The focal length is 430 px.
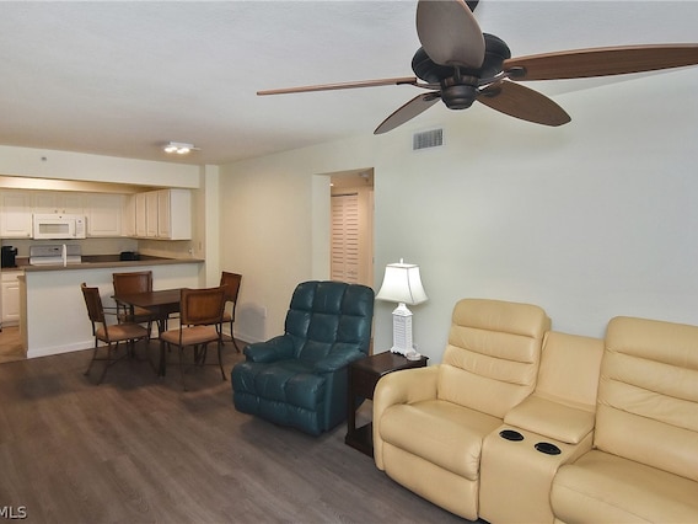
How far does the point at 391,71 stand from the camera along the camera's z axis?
2464 millimetres

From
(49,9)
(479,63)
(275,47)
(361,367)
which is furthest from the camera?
(361,367)

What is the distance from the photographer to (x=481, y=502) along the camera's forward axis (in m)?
2.21

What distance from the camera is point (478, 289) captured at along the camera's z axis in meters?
3.29

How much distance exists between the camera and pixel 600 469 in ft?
6.71

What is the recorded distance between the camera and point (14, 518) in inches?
87.4

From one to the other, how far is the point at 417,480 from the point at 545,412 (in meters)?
0.80

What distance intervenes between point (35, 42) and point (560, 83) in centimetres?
283

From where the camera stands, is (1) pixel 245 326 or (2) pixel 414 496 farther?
(1) pixel 245 326

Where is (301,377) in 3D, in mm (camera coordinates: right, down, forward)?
(-349, 843, 3153)

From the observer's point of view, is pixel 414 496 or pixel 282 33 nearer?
pixel 282 33

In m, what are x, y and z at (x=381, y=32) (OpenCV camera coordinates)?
(0.15, -1.04, 1.97)

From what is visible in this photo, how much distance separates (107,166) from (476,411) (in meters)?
4.98

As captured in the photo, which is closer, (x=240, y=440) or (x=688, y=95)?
(x=688, y=95)

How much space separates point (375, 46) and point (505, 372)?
204cm

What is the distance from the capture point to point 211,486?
2543mm

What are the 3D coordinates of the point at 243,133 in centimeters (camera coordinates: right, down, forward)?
(-98, -120, 398)

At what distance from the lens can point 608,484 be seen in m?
1.85

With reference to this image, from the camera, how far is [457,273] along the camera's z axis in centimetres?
341

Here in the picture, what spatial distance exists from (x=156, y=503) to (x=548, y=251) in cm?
286

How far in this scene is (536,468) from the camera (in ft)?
6.69

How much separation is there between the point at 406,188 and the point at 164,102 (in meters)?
2.01

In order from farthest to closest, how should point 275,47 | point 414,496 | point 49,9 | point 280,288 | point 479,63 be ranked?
point 280,288, point 414,496, point 275,47, point 49,9, point 479,63
